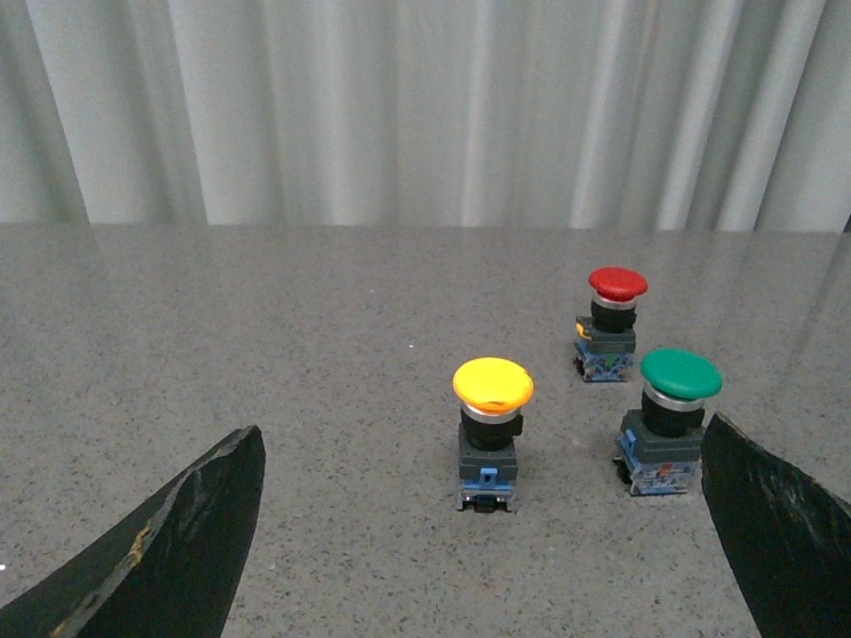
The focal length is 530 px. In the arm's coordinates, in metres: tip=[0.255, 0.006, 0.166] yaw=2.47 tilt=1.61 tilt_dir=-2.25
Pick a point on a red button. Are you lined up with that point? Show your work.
Red button: pixel (612, 319)
Spot straight below the gripper: below the image
Offset right in the image: about 0.120 m
Offset up in the image: about 0.236 m
Image right, in the arm's axes = (cos(yaw), sin(yaw)) = (cos(2.47), sin(2.47)) = (-0.783, 0.622)
Image up, in the arm's axes = (-sin(yaw), cos(yaw)) = (-0.622, -0.783)
Move = offset right * image right + offset up * image up = 0.120 * (-0.783, 0.622) + 0.236 * (-0.622, -0.783) = (-0.241, -0.110) m
Target = tip + move = (0.255, 0.006) + (-0.241, -0.110) = (0.014, -0.104) m
Distance to move = sqrt((-0.241)^2 + (-0.110)^2) = 0.265 m
Lined up (within 0.02 m)? 0.265 >= 0.02, so no
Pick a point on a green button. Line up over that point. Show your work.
Green button: pixel (672, 419)
Spot straight below the gripper: below the image
Offset right in the image: about 0.117 m
Offset up in the image: about 0.130 m
Image right, in the arm's axes = (cos(yaw), sin(yaw)) = (cos(2.47), sin(2.47)) = (-0.783, 0.622)
Image up, in the arm's axes = (-sin(yaw), cos(yaw)) = (-0.622, -0.783)
Move = offset right * image right + offset up * image up = 0.117 * (-0.783, 0.622) + 0.130 * (-0.622, -0.783) = (-0.172, -0.029) m
Target = tip + move = (0.255, 0.006) + (-0.172, -0.029) = (0.083, -0.023) m
Distance to move = sqrt((-0.172)^2 + (-0.029)^2) = 0.174 m
Lined up to begin with (within 0.02 m)? 0.174 >= 0.02, so no
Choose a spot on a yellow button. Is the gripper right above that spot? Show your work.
Yellow button: pixel (492, 414)
Spot straight below the gripper: below the image
Offset right in the image: about 0.024 m
Offset up in the image: about 0.119 m
Image right, in the arm's axes = (cos(yaw), sin(yaw)) = (cos(2.47), sin(2.47)) = (-0.783, 0.622)
Image up, in the arm's axes = (-sin(yaw), cos(yaw)) = (-0.622, -0.783)
Move = offset right * image right + offset up * image up = 0.024 * (-0.783, 0.622) + 0.119 * (-0.622, -0.783) = (-0.093, -0.078) m
Target = tip + move = (0.255, 0.006) + (-0.093, -0.078) = (0.162, -0.072) m
Distance to move = sqrt((-0.093)^2 + (-0.078)^2) = 0.121 m
Lined up (within 0.02 m)? 0.121 >= 0.02, so no
